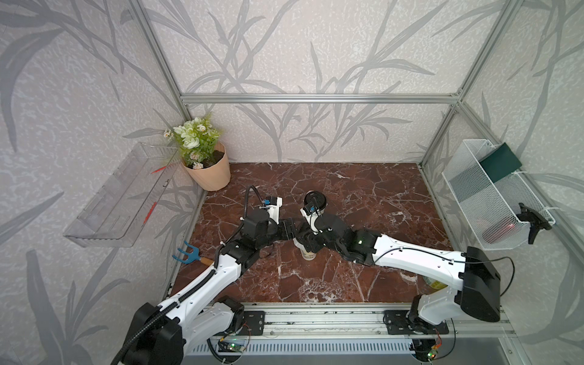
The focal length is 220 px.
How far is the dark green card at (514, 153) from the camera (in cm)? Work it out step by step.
Endpoints: (505, 142), (522, 164)
True size ≈ 9.2 cm
Size in pixels = sqrt((522 - 505)^2 + (164 - 142)^2) = 28 px
Depth = focal length * true size / size in pixels = 220 * 9.2 / 28 = 72.3 cm
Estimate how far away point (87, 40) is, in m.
0.58
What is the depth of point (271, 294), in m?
0.81
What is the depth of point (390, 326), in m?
0.74
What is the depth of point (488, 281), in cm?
45.4
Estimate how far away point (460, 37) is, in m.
0.81
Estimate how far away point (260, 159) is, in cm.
126.0
